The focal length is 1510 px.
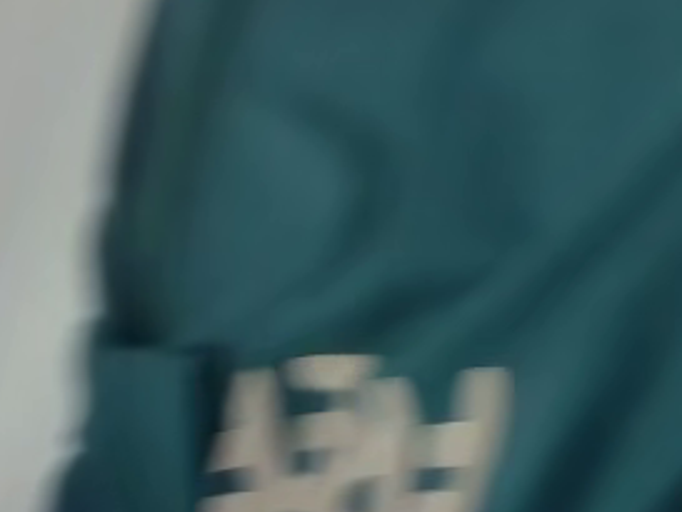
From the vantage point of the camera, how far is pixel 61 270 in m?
0.76

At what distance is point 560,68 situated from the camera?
43.3cm

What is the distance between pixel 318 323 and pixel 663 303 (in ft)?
0.52

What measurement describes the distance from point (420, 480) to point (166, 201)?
0.24 meters

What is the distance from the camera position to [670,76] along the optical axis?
393 millimetres

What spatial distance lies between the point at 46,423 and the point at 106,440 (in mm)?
129

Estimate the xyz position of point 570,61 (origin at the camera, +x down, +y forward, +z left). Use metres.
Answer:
(-0.055, 0.431, -0.065)

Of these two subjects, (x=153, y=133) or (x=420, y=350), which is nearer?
(x=420, y=350)

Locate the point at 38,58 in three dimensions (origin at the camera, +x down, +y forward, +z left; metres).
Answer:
(-0.111, 0.878, 0.171)

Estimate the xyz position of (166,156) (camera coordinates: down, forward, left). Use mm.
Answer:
(-42, 641, 73)

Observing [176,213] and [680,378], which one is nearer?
[680,378]

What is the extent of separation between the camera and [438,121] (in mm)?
478

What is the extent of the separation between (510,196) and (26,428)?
37.9 cm

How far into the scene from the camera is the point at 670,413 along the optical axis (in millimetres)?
355

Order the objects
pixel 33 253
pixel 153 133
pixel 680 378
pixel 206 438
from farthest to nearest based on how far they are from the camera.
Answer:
pixel 33 253, pixel 153 133, pixel 206 438, pixel 680 378

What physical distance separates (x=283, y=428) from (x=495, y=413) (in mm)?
111

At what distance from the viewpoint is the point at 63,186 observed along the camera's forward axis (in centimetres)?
78.7

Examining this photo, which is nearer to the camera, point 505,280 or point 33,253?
point 505,280

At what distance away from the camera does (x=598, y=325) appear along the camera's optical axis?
0.39m

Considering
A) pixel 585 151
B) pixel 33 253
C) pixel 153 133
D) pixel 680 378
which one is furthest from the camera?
pixel 33 253

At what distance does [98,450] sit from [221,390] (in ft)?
0.25

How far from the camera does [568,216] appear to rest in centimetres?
41.0

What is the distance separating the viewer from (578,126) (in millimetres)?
419
